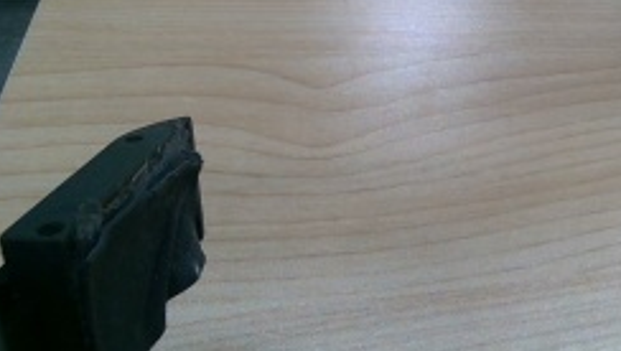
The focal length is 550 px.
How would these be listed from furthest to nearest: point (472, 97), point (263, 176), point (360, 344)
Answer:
1. point (472, 97)
2. point (263, 176)
3. point (360, 344)

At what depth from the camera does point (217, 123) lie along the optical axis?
163 mm

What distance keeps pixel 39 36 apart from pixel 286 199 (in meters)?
0.104

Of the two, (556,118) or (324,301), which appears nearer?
(324,301)

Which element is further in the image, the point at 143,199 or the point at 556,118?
the point at 556,118

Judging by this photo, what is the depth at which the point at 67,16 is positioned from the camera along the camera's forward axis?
194 millimetres

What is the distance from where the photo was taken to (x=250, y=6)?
201mm

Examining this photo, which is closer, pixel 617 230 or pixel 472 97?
pixel 617 230

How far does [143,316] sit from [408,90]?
117mm

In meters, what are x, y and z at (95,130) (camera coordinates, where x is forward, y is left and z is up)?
(0.161, 0.059, 0.013)

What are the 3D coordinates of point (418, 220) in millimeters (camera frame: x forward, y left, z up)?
(142, -28, -12)

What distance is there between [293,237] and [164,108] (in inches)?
2.33

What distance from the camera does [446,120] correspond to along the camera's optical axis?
16.5 cm

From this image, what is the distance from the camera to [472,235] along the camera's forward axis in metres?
0.140

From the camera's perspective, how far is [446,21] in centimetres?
19.9

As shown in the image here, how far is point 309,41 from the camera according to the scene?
188 mm

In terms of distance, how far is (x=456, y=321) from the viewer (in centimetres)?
12.5

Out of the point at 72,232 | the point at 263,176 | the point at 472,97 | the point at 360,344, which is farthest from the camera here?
the point at 472,97

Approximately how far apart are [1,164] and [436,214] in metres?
0.114

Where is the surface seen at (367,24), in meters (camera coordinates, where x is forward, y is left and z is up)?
(0.196, -0.021, 0.055)

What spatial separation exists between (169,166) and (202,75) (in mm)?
94

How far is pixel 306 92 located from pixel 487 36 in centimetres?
7.3

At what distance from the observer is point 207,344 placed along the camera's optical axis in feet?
0.401
